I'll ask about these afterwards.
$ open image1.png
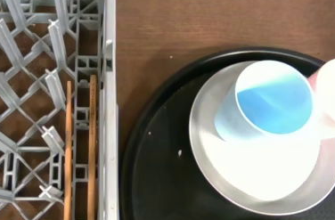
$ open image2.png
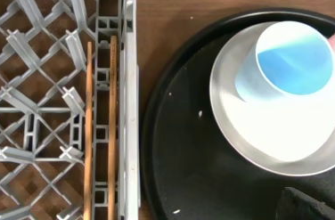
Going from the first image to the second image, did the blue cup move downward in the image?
No.
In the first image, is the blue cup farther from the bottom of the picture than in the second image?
No.
